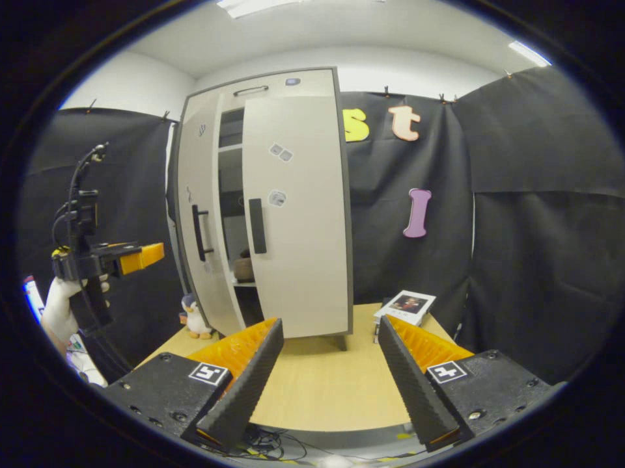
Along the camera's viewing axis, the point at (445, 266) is 1.038m out.
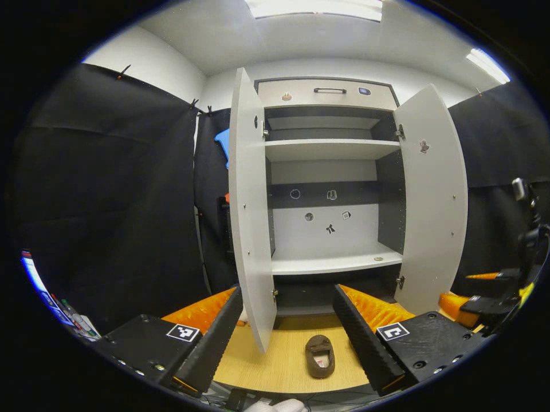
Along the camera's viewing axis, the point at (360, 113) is 0.558m out.
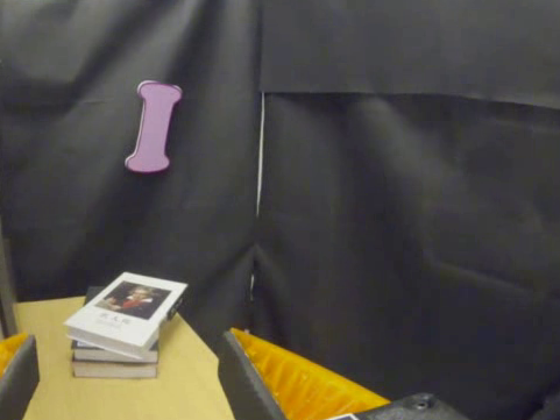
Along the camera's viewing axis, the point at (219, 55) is 1.065m out.
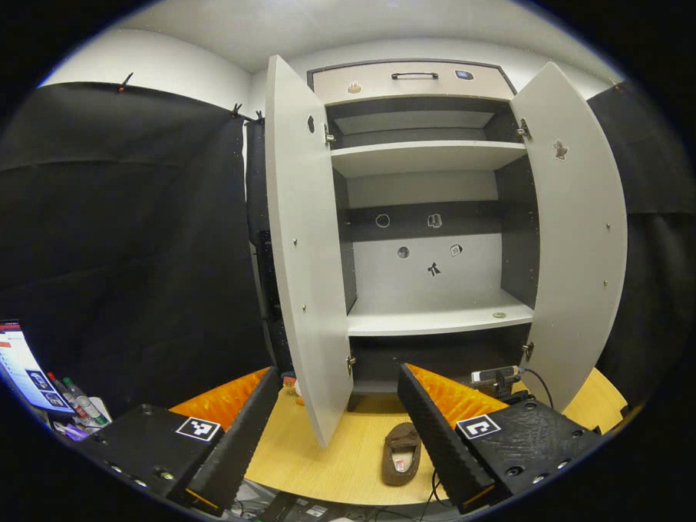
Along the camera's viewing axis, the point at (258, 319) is 1.154m out.
